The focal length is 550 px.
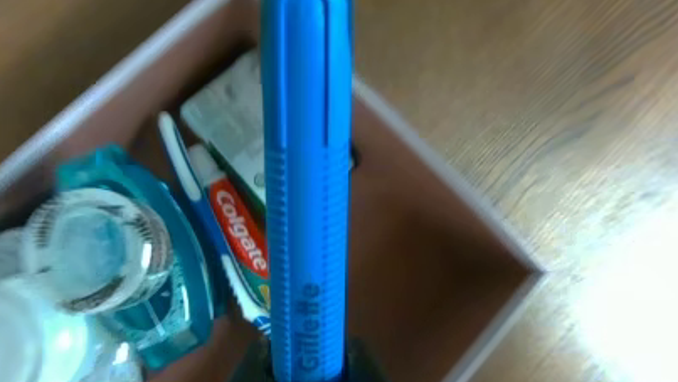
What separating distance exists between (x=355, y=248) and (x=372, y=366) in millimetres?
236

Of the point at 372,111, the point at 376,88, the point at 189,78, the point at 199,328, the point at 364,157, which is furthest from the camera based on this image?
the point at 376,88

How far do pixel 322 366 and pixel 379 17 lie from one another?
298 mm

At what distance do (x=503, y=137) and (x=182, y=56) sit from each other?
200mm

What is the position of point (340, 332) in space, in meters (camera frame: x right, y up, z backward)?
(0.000, -0.020, -0.079)

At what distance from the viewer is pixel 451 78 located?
345 mm

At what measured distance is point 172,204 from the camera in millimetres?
191

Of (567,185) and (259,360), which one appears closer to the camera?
(259,360)

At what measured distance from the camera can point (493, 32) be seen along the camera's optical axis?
0.353 m

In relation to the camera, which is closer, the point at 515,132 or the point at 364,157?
the point at 364,157

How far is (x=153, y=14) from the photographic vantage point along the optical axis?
0.320 m

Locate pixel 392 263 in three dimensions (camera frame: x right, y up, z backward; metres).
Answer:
(0.031, -0.041, -0.319)

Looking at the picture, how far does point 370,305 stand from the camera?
313 millimetres

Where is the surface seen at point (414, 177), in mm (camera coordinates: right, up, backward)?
(37, 7, -271)

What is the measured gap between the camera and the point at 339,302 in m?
0.077

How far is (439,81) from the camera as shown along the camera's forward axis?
0.343m

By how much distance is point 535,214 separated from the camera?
0.341 metres

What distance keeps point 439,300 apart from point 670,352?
15.1 centimetres

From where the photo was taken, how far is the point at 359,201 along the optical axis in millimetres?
321

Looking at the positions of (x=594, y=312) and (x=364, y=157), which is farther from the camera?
(x=594, y=312)

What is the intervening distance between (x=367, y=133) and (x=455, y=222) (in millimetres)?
62

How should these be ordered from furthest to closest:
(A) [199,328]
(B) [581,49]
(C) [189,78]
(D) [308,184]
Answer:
(B) [581,49] → (C) [189,78] → (A) [199,328] → (D) [308,184]

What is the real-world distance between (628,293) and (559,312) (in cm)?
4.7
